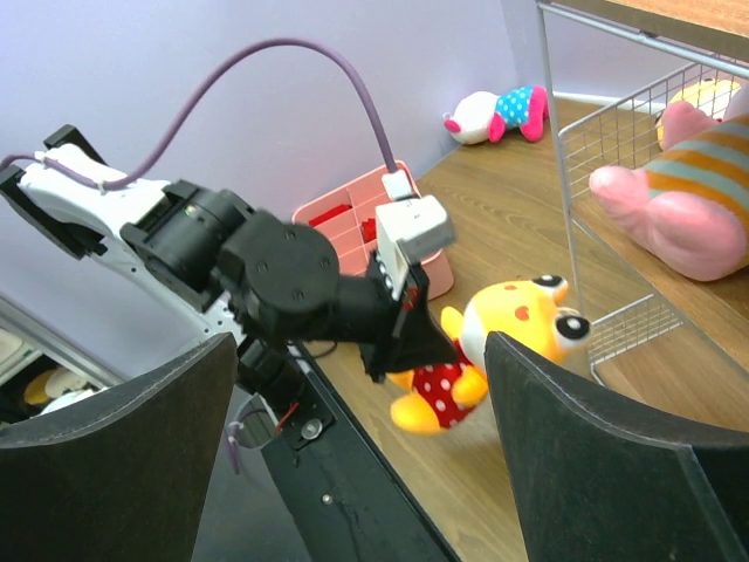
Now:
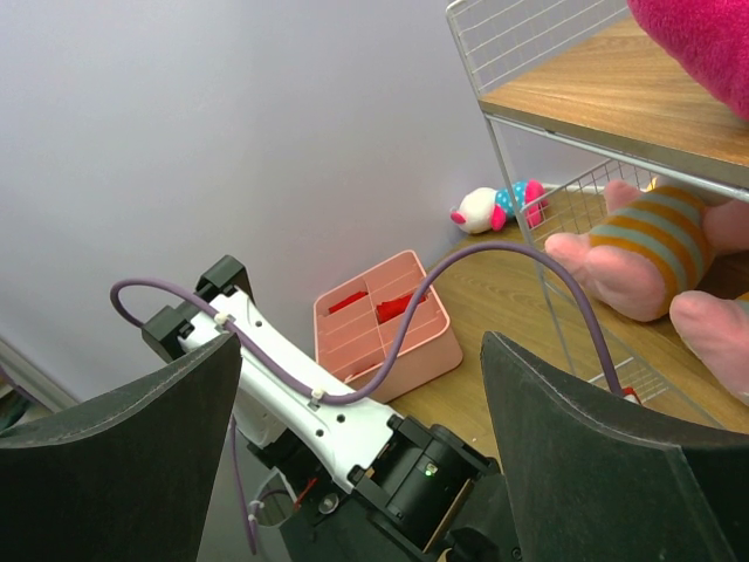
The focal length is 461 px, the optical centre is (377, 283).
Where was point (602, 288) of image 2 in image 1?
[660, 241]
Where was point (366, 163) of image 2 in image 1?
[354, 55]
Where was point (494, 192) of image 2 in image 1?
[495, 98]
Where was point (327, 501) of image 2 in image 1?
[310, 427]
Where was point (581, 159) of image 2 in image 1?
[593, 65]
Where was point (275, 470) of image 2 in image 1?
[257, 395]
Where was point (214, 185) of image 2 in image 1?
[176, 74]
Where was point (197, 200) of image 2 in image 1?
[155, 92]
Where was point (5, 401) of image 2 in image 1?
out of view
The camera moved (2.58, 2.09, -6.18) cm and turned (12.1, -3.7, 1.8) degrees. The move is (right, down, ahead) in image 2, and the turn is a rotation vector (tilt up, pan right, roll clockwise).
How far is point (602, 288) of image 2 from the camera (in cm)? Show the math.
In image 1: (660, 241)
Lens distortion: small
Corrected for the turn = (660, 241) rotated by (-12.1, 3.7, -1.8) degrees = (703, 329)
Parallax in x = 703 − 602 = 101 px
Pixels from centre = 703 − 377 = 326 px
Depth = (focal length × move right − pixels from centre × move ahead) ÷ parallax = (461 × 2.58 − 326 × (-6.18)) ÷ 101 = (1189.38 − (-2014.68)) ÷ 101 = 3204.06 ÷ 101 = 31.7 cm
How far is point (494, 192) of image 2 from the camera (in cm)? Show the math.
In image 1: (495, 98)
Lens distortion: small
Corrected for the turn = (495, 98) rotated by (-12.1, 3.7, -1.8) degrees = (515, 198)
Parallax in x = 515 − 494 = 21 px
Pixels from centre = 515 − 377 = 138 px
Depth = (focal length × move right − pixels from centre × move ahead) ÷ parallax = (461 × 2.58 − 138 × (-6.18)) ÷ 21 = (1189.38 − (-852.84)) ÷ 21 = 2042.22 ÷ 21 = 97.2 cm
